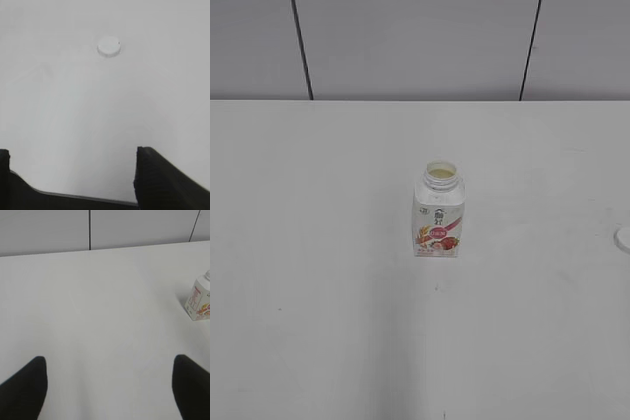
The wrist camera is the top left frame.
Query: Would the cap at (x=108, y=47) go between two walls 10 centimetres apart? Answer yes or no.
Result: yes
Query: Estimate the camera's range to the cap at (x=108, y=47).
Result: 44.5 centimetres
